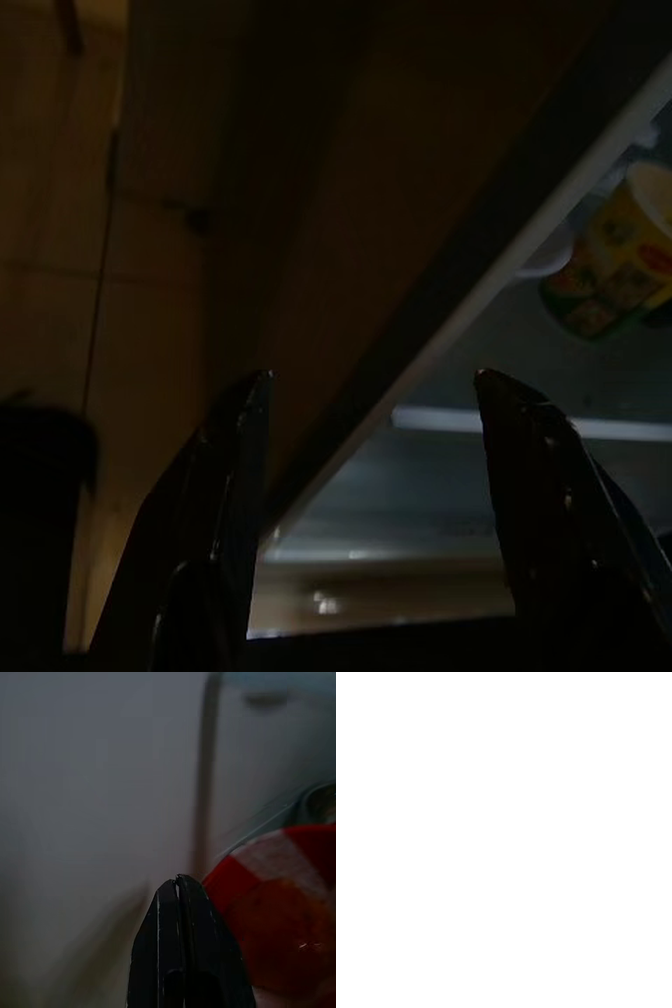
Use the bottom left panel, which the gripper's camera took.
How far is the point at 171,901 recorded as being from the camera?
0.288 feet

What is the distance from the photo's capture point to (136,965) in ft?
0.230

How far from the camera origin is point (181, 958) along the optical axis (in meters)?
0.071

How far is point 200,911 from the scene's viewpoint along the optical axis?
0.272ft

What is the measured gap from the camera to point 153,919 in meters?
0.082

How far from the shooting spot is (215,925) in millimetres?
79

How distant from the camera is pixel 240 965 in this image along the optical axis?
0.070 metres

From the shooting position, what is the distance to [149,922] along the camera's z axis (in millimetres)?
81
